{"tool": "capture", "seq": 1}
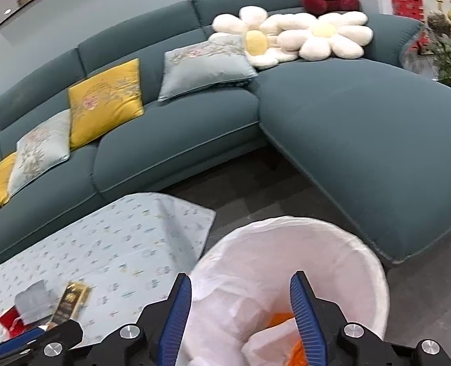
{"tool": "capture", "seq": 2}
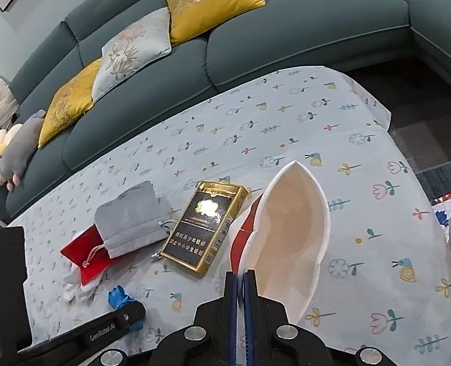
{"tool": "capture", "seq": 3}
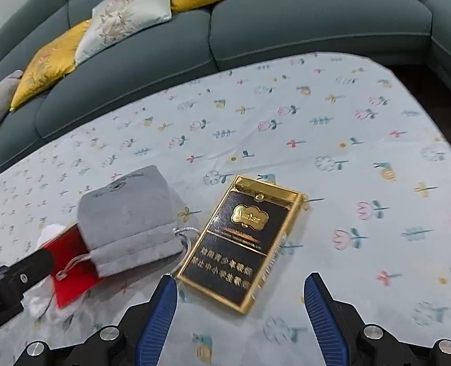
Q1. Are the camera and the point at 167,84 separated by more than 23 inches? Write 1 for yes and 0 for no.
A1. 1

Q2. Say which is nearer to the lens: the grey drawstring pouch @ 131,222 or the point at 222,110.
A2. the grey drawstring pouch @ 131,222

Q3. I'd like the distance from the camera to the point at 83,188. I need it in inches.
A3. 11.7 inches

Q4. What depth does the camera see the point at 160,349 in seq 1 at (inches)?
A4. 2.8 inches

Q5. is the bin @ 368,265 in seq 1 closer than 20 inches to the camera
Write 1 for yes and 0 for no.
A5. 1

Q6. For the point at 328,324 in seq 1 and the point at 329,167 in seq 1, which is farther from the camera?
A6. the point at 329,167 in seq 1

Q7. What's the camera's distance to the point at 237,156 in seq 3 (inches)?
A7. 9.6 inches

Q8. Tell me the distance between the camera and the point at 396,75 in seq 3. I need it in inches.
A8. 35.1 inches

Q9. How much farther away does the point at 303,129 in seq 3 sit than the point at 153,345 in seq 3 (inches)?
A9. 6.4 inches

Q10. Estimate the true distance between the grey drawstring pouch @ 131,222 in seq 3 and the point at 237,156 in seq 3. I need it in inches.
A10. 4.3 inches

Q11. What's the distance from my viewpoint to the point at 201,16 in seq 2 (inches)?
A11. 35.4 inches

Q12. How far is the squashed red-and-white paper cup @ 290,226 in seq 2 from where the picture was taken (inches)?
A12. 6.0 inches

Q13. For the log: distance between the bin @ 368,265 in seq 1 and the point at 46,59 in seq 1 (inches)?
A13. 72.7 inches

